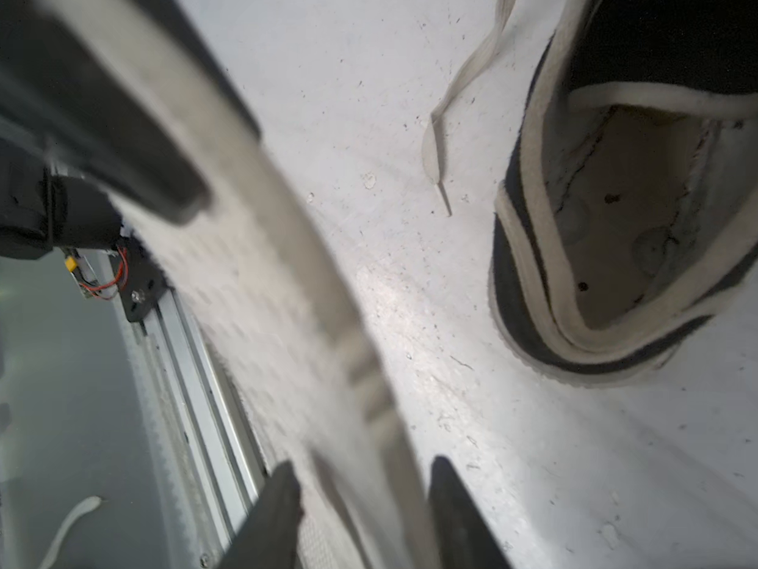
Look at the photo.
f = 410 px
finger alignment to the shoe at (x=686, y=107): Right: 10.0 cm, up: 6.8 cm.
the shoe at (x=686, y=107) depth from viewpoint: 12.6 cm.
